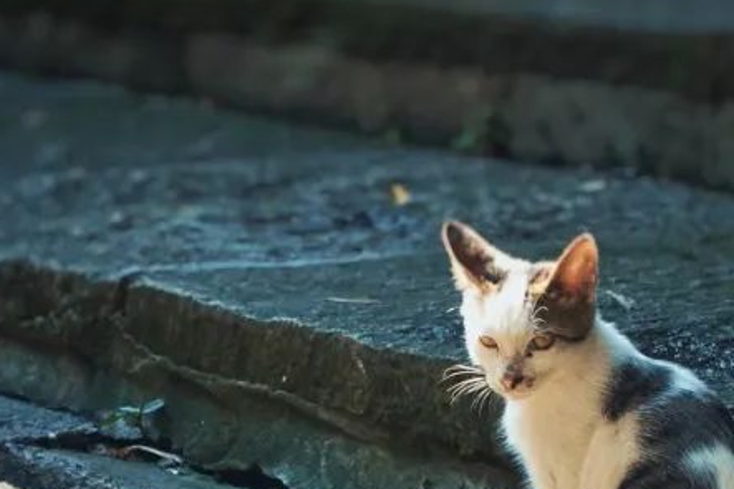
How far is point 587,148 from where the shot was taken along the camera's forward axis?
587 centimetres

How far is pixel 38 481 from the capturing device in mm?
4035

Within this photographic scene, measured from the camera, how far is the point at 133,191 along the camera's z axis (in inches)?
219

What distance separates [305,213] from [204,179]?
1.67ft

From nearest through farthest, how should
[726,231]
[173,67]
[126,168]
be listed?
[726,231], [126,168], [173,67]

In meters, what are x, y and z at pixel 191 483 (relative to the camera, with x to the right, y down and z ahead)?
(-0.30, 0.40, 4.09)

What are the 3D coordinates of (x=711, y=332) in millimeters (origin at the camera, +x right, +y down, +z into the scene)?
(574, 146, 4013)

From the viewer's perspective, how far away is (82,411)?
4.52m

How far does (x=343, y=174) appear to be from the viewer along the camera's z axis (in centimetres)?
573

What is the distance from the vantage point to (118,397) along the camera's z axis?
451cm

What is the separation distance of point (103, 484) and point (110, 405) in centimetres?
58

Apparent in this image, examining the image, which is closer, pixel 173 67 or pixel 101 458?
pixel 101 458

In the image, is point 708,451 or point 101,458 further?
point 101,458

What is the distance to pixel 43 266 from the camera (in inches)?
188

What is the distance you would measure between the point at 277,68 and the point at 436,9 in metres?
0.70

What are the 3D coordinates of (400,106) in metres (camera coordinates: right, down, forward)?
(0.09, -0.36, 6.44)

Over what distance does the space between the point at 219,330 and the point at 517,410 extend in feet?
3.27

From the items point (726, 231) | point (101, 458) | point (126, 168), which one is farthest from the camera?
point (126, 168)

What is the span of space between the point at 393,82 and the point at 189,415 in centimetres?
228

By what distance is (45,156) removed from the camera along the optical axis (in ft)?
20.1

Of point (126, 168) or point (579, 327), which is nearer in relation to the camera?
point (579, 327)

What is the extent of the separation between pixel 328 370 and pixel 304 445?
165 millimetres

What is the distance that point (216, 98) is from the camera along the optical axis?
704 centimetres
